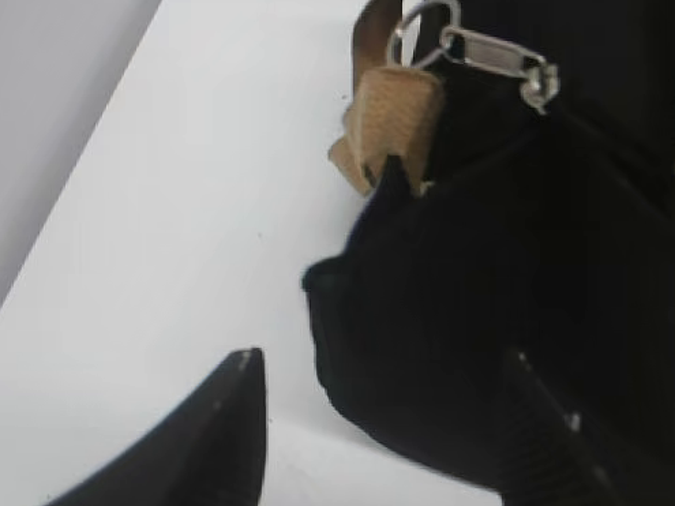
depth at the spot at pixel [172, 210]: 38.2cm.
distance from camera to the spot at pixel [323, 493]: 29.0cm.
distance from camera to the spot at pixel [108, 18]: 47.9cm.
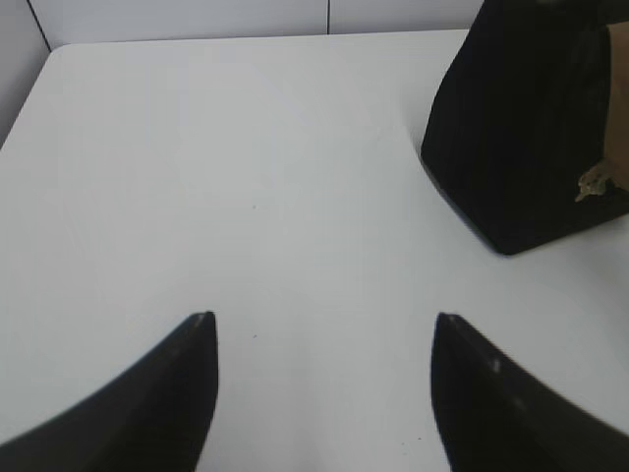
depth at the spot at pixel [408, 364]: 33.5cm.
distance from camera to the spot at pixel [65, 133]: 50.6cm.
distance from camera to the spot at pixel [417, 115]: 51.9cm.
